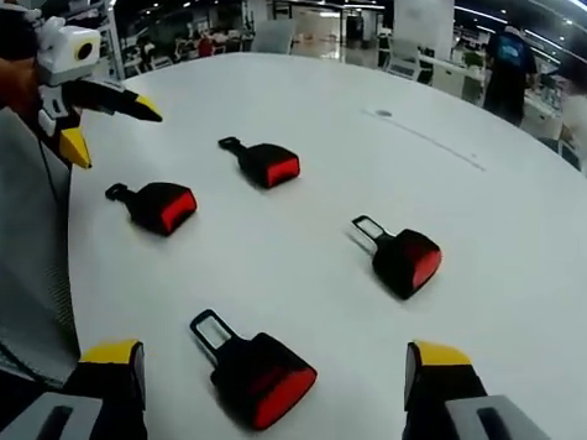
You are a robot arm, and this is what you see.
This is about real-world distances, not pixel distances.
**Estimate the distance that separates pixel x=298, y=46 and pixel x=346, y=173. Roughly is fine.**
Approx. 6248 millimeters.

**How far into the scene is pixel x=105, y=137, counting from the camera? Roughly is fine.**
Approx. 494 millimeters.

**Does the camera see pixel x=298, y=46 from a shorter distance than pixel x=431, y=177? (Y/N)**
N.

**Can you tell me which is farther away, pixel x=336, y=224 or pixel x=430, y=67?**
Pixel x=430, y=67.

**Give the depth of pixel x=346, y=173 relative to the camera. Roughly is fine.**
Approx. 338 millimeters.

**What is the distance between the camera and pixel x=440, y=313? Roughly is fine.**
Approx. 185 millimeters.

